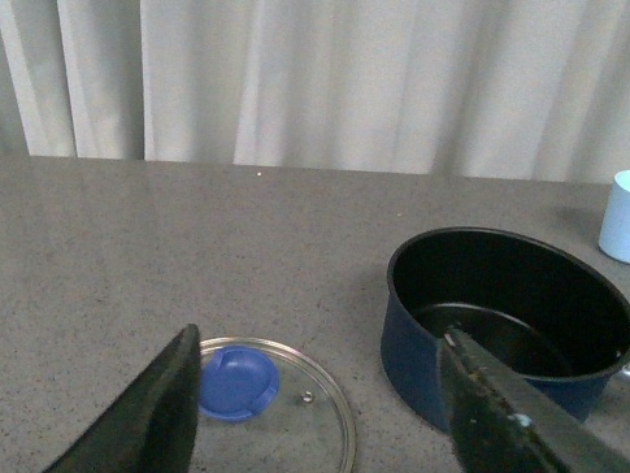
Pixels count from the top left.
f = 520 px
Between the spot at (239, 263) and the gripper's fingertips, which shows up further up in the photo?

the spot at (239, 263)

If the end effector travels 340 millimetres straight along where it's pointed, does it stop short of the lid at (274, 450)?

no

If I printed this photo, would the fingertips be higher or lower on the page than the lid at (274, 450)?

higher

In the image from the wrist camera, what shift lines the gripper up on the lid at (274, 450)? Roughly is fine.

left 5 millimetres, down 228 millimetres

